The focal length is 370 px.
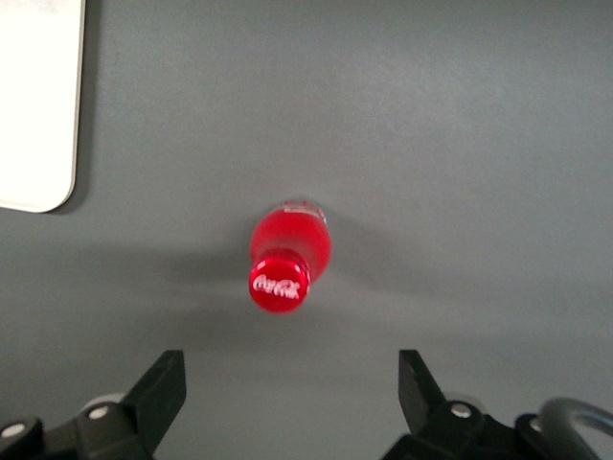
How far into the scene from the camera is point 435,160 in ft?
1.08

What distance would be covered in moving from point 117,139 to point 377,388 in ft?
1.10

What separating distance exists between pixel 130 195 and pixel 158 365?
247mm

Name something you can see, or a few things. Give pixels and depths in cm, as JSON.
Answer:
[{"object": "tray", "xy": [39, 105], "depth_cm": 31.9}, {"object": "coke bottle", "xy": [284, 258], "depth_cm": 16.6}]

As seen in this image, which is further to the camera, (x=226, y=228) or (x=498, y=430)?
(x=226, y=228)

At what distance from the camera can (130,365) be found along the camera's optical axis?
355 millimetres

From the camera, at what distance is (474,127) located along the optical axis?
0.33 meters

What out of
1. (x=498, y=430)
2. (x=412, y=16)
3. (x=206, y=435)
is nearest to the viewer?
(x=498, y=430)

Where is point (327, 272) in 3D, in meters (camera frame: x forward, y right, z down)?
(0.343, 0.015, 0.039)

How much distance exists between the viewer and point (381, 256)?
1.122 ft

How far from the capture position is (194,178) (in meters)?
0.33

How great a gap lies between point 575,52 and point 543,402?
0.33 meters

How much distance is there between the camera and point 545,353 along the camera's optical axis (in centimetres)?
35.6

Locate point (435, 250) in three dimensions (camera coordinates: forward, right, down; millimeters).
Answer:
(342, 115, 19)

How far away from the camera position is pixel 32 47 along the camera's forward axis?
0.31 meters

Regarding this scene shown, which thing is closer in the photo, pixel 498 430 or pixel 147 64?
pixel 498 430

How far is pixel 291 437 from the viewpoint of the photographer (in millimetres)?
367

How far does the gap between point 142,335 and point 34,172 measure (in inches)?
6.96
